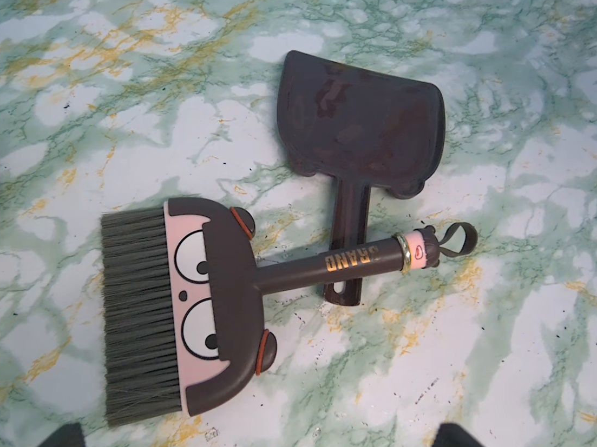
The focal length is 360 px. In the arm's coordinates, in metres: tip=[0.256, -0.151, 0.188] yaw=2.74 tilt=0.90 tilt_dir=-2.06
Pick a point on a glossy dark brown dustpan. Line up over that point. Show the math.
Glossy dark brown dustpan: at (359, 121)
Going straight down, the gripper lands at: (224, 426)
Offset right in the picture ≈ 0.123 m
Offset up in the picture ≈ 0.250 m
Picture right, in the arm's axes = (cos(yaw), sin(yaw)) = (cos(2.74), sin(2.74)) = (-0.920, 0.391)
Picture up, in the arm's axes = (-sin(yaw), cos(yaw)) = (-0.391, -0.920)
Move = offset right × picture right + offset up × picture up = 0.123 × (-0.920, 0.391) + 0.250 × (-0.391, -0.920) = (-0.211, -0.182) m
Goal = tip + move = (0.256, -0.151) + (-0.211, -0.182) = (0.045, -0.333) m
Length of the move = √((-0.211)² + (-0.182)²) = 0.279 m
Already lined up (within 0.02 m)? 0.279 ≥ 0.02, so no
